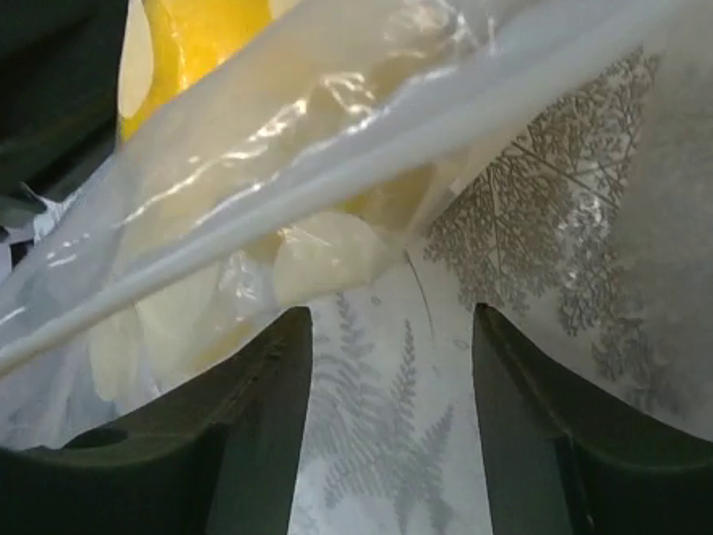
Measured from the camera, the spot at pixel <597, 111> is 0.133 meters away.
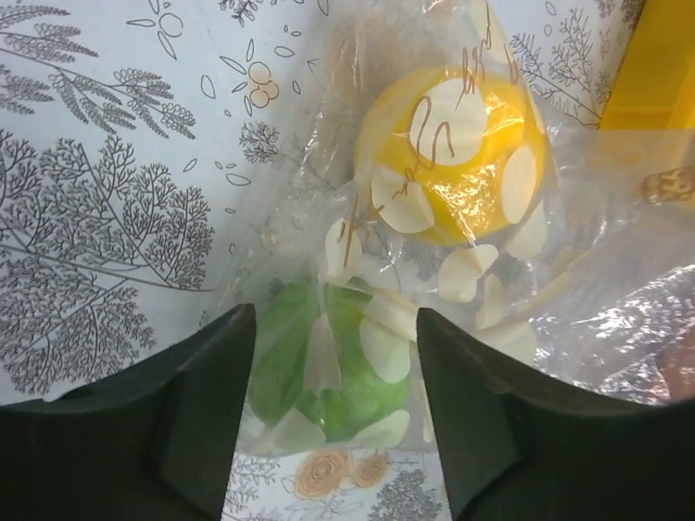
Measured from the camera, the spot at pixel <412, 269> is 0.163 meters away.
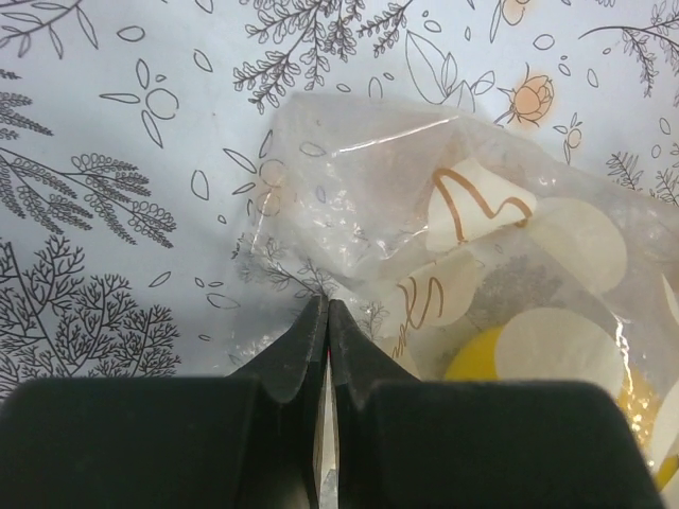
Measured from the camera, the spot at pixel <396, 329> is 0.167 meters away.
